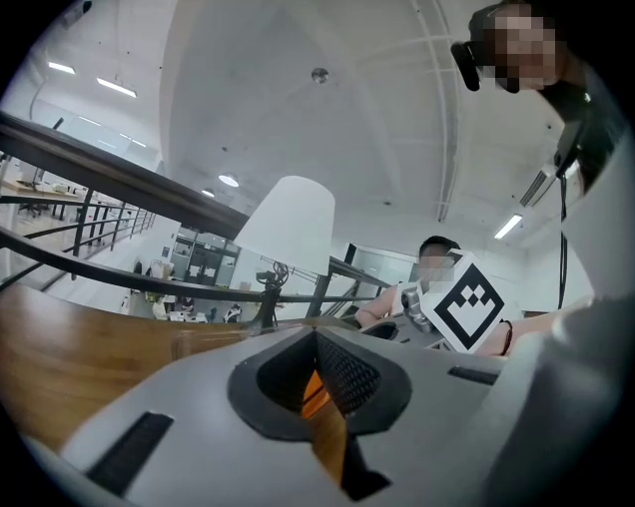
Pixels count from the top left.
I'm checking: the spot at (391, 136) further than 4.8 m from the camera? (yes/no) no
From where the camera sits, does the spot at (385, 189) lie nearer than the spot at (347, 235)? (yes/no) yes
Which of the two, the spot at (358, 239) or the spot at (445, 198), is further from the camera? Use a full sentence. Of the pair the spot at (358, 239) and the spot at (445, 198), the one farther out is the spot at (358, 239).
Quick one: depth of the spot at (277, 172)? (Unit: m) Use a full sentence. The spot at (277, 172) lies at roughly 3.97 m from the camera.
